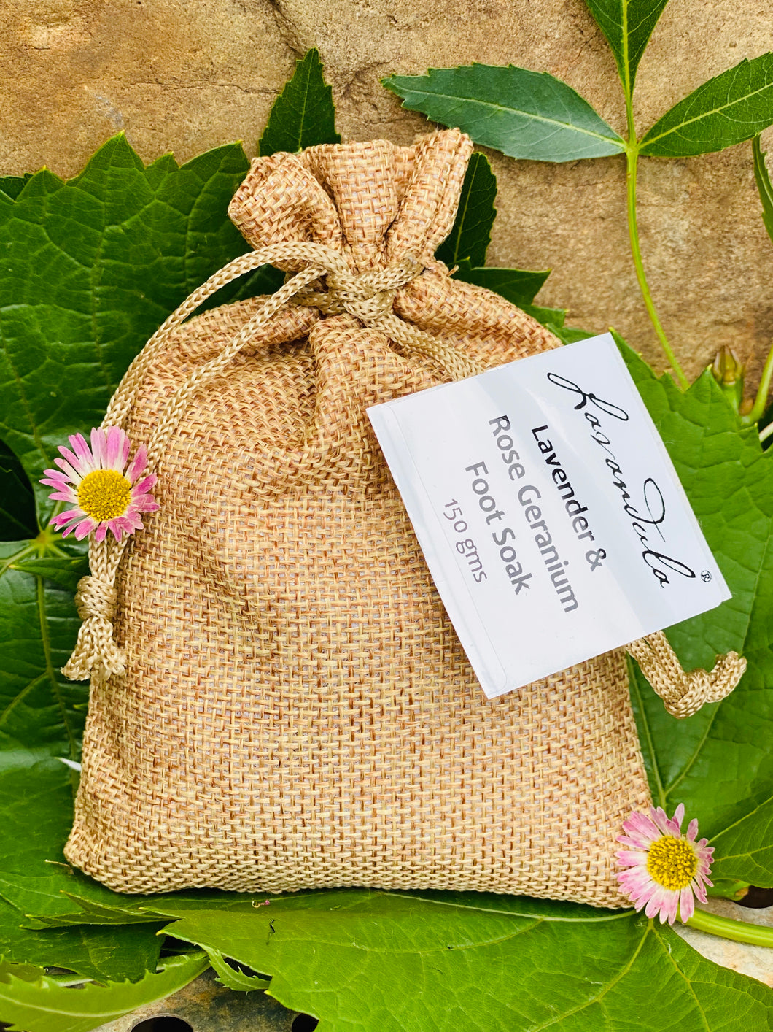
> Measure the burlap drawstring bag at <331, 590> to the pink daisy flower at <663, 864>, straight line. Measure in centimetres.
7.9
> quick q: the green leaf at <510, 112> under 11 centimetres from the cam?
No
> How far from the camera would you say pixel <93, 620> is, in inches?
7.8
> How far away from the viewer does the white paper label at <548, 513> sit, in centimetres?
19.5
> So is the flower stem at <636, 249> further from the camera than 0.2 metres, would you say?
Yes
